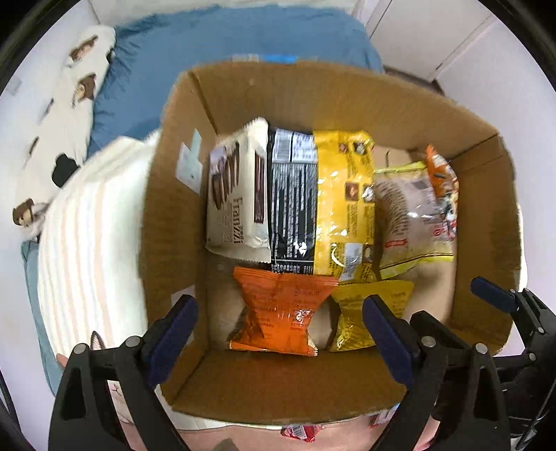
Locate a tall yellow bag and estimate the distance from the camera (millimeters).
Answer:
(343, 200), 180 millimeters

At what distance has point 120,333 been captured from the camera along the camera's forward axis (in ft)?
0.556

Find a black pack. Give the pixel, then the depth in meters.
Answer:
[293, 200], 0.180 meters

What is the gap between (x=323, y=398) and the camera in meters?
0.116

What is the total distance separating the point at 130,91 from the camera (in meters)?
0.591

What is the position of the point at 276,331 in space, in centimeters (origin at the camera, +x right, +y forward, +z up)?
(-0.2, 16.5, -8.9)

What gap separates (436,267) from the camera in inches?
8.18

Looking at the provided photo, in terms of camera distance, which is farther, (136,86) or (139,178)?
(136,86)

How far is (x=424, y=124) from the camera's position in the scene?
6.54 inches

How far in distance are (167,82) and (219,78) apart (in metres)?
0.720

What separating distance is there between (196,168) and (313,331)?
18.9cm

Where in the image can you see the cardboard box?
(347, 99)

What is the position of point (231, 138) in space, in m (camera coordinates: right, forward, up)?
(-0.041, 0.179, 0.078)

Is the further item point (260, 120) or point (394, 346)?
point (260, 120)

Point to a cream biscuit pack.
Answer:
[235,193]

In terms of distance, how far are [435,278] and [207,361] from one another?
10.61 inches

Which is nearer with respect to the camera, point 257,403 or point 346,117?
point 257,403

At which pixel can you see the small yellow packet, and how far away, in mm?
(352, 318), 178 mm

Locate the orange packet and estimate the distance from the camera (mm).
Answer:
(281,312), 165 mm

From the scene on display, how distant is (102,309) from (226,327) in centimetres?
15.0

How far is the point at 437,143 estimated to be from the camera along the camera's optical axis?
0.191 metres

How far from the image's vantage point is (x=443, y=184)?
182 millimetres

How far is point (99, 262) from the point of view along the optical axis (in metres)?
0.173
